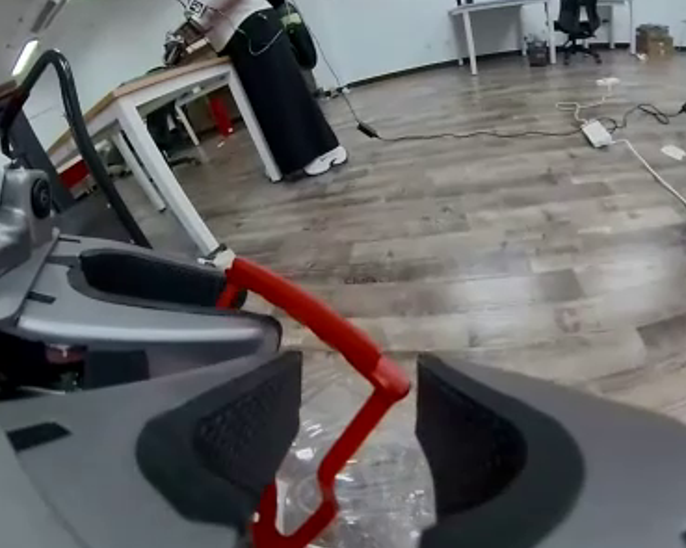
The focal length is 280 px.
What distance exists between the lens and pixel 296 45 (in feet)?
3.825

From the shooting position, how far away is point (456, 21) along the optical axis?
2.468 metres

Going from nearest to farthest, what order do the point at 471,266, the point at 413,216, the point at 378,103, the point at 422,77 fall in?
the point at 471,266 → the point at 413,216 → the point at 378,103 → the point at 422,77

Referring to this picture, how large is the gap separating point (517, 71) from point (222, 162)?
10.291 ft

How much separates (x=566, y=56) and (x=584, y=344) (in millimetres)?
3529

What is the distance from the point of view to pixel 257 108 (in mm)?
1251

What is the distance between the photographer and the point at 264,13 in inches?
36.74

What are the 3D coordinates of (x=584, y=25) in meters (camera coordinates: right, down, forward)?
(2.421, -2.344, 1.494)

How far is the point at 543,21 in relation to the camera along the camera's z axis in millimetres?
2129

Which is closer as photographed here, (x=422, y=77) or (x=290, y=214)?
(x=290, y=214)

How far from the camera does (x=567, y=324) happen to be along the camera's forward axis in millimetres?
534

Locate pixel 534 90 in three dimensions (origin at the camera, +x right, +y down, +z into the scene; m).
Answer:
(1.467, -1.343, 1.549)

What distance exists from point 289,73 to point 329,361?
1285 mm

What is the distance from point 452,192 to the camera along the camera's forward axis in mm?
995

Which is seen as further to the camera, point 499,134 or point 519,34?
point 519,34

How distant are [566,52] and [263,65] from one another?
3.376 meters

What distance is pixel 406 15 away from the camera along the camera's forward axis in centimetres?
256.5
